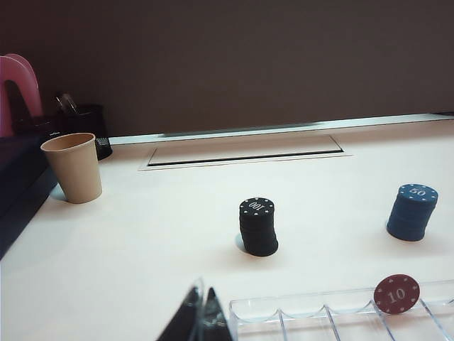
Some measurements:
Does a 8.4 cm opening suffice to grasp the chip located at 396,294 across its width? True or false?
true
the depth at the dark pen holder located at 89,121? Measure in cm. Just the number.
62.6
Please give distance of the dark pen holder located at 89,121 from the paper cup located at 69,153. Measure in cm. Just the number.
19.2
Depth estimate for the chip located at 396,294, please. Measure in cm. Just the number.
26.4
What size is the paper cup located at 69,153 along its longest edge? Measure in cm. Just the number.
10.7
